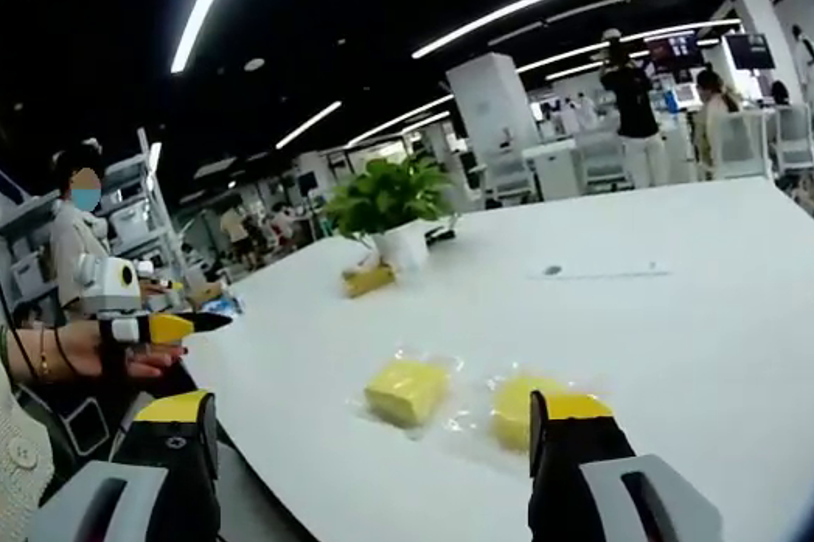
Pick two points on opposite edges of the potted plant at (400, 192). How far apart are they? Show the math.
Physical size ≈ 27.2 cm
Endpoints: (371, 238), (422, 159)
Size in pixels = √((422 − 371)² + (238 − 159)²) = 94 px
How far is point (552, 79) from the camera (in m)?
5.057
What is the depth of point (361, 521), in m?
0.237
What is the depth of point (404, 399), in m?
0.355
